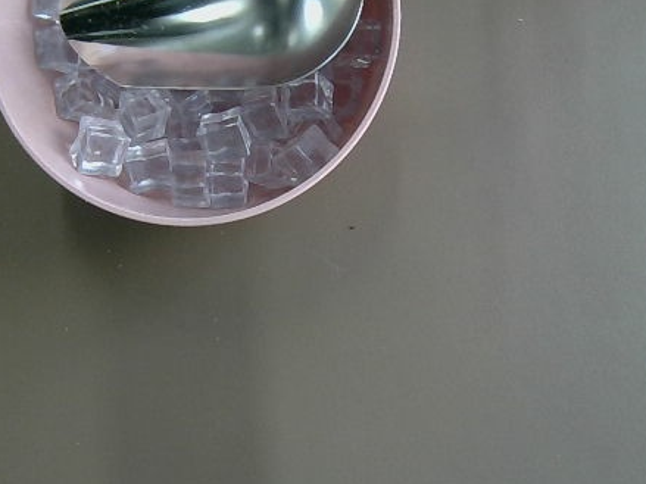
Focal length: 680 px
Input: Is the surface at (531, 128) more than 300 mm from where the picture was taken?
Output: yes
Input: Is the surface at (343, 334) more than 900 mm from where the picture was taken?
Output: no
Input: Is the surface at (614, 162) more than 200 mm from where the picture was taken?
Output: yes
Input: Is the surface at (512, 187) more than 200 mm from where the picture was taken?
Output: yes
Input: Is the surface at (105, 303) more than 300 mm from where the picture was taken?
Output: yes
